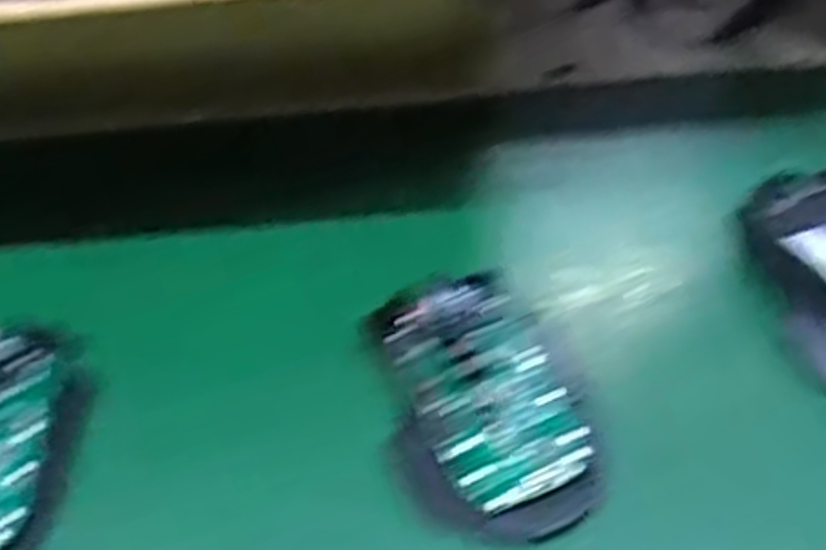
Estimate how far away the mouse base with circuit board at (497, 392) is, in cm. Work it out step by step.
Edges: (453, 276), (521, 544)
Actual size: about 10.1 cm
Apparent size = sqrt((521 - 453)^2 + (544 - 276)^2) = 276 px
Focal length: about 1160 px
Distance from the camera = focal length * actual size / apparent size = 1160 * 10.1 / 276 = 42.4 cm
